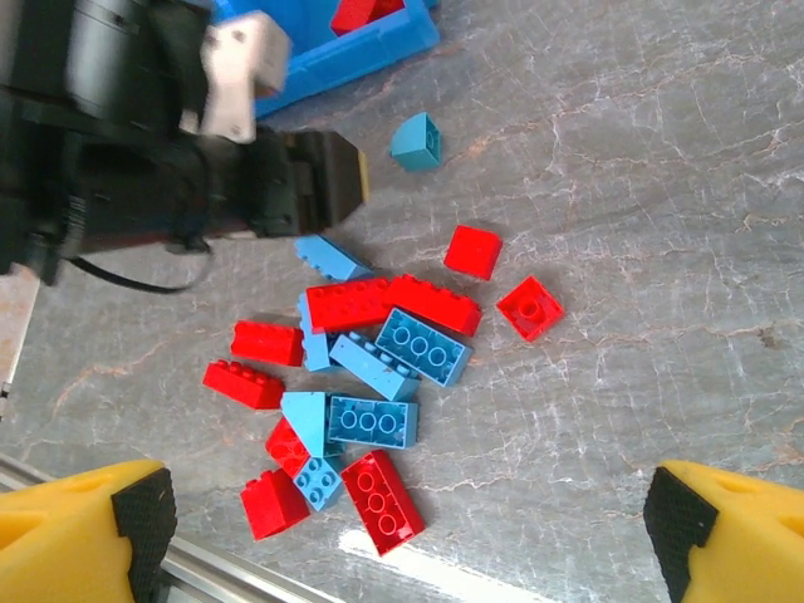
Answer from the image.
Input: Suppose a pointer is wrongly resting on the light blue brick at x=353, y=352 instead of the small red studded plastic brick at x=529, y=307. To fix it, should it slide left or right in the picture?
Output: Right
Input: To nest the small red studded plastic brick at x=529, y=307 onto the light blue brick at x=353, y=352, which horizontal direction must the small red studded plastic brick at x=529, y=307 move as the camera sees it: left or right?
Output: Left
